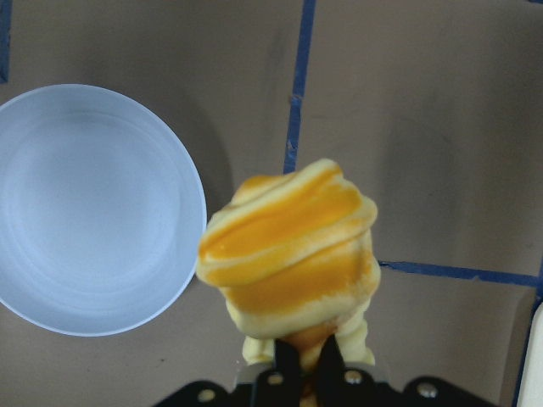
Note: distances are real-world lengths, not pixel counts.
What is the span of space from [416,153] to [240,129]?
0.482ft

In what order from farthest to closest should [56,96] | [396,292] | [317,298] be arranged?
[396,292] > [56,96] > [317,298]

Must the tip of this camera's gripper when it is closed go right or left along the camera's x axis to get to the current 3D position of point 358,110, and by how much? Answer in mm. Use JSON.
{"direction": "right", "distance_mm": 58}

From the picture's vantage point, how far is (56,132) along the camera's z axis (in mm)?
320

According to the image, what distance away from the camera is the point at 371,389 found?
0.109 meters

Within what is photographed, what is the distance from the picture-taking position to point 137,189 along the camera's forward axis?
0.327m

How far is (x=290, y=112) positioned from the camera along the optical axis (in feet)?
1.056

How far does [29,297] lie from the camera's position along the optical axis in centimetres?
32.6

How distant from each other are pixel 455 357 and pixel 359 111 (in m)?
0.235

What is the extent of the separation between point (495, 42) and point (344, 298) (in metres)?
0.296

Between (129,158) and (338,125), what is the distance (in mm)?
173

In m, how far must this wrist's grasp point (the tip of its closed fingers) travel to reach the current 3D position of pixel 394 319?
0.215

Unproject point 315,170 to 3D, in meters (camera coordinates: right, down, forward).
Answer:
(0.014, -0.011, 0.133)

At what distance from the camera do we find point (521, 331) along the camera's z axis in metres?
0.352

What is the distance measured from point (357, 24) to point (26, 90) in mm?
270

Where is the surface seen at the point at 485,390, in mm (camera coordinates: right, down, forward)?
(194, 171, 359)

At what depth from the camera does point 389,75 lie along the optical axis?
1.049 feet

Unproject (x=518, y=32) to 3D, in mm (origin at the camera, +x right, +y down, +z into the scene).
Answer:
(199, -139, 318)

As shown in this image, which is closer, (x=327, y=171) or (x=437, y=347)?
(x=327, y=171)

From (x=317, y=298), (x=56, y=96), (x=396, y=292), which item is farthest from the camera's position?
(x=396, y=292)

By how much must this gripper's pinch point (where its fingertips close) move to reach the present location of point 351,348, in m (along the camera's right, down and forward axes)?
(0.015, -0.008, -0.024)

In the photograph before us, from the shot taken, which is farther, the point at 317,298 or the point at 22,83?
the point at 22,83

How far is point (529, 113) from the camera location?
1.070 ft

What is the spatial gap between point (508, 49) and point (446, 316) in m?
0.231

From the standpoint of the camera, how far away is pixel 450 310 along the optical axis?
1.142ft

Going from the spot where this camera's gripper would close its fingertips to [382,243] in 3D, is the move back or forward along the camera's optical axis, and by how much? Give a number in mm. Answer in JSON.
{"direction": "forward", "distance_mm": 178}
